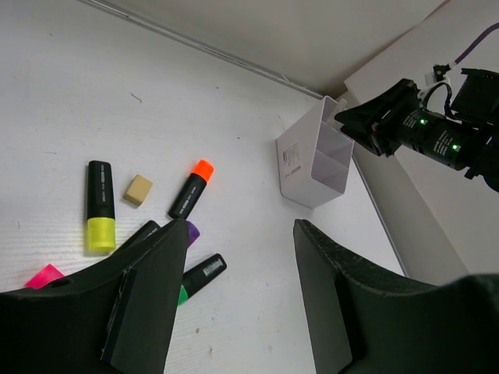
(1) What is the true length of the beige eraser at <137, 191>, not its size in pixels?
Solution: Best guess, 1.4 inches.
(2) Would the beige eraser at <137, 191> make it through a 0.37 inches-wide passage? Answer yes or no.
Solution: No
(3) From this vantage point, how far off is the beige eraser at <137, 191>?
Solution: 14.2 inches, roughly.
(4) I want to know how far the green marker at <205, 272> is from the camera.
Solution: Around 14.5 inches.
